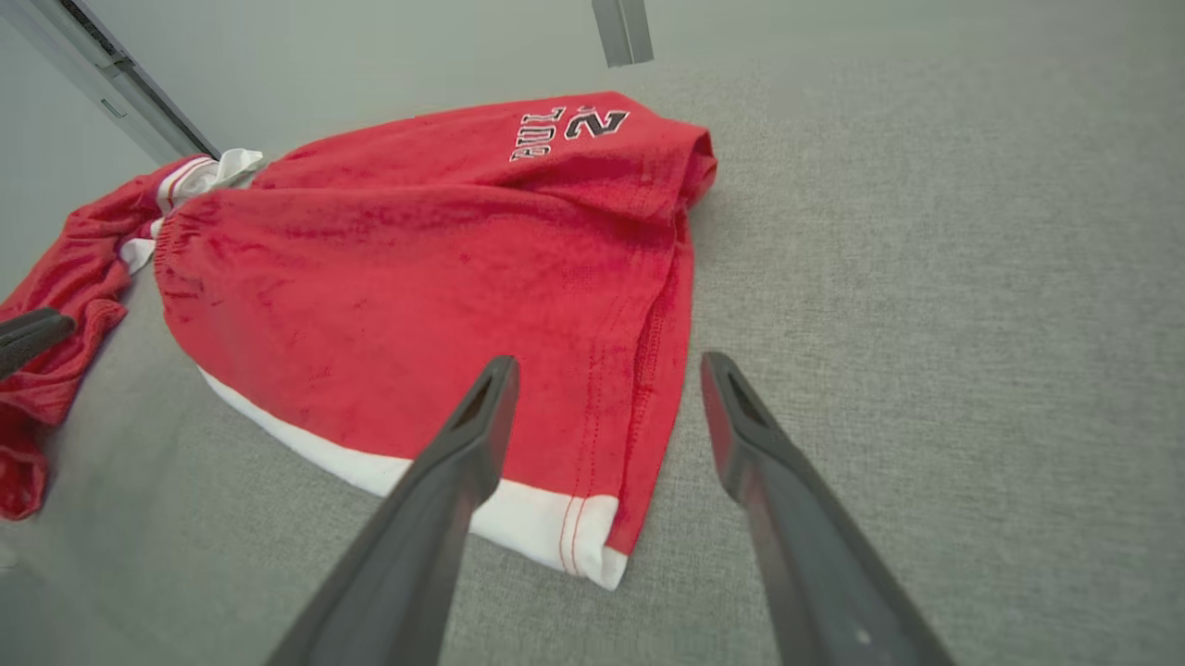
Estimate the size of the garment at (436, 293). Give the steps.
True size ≈ 20.7 cm
Edges: (357, 485), (515, 103)
Apparent size = √((515 − 357)² + (485 − 103)²) = 413 px
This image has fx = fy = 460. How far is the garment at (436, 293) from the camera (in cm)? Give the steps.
Depth = focal length × true size / apparent size = 460 × 20.7 / 413 = 23.1 cm
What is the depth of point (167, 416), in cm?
27.6
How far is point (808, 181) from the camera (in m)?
0.222
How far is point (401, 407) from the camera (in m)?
0.202
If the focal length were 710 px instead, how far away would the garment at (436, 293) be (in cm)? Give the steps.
Depth = focal length × true size / apparent size = 710 × 20.7 / 413 = 35.6 cm
